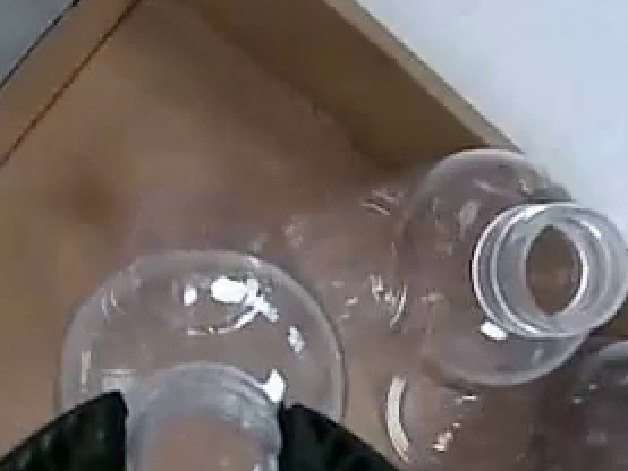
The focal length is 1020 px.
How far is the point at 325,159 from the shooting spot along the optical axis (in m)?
0.265

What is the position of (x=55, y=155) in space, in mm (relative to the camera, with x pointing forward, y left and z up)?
(253, 64, 20)

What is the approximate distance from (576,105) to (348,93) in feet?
0.251

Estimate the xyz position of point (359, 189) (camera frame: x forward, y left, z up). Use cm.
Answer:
(26.5, -1.2, 1.2)

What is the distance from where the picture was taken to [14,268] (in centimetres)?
24.7

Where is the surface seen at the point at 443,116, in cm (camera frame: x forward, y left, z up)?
(22.6, -2.8, 2.5)

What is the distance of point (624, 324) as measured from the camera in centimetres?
24.0

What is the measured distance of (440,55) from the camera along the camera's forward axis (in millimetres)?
282

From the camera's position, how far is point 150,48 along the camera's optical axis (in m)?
0.261

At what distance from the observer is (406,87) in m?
0.227

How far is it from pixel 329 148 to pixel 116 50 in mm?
59

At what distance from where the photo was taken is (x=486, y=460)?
25.7cm

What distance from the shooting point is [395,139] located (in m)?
0.247

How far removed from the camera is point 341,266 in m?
0.262

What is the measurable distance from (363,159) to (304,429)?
143mm

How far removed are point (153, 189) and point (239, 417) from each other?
0.133 m
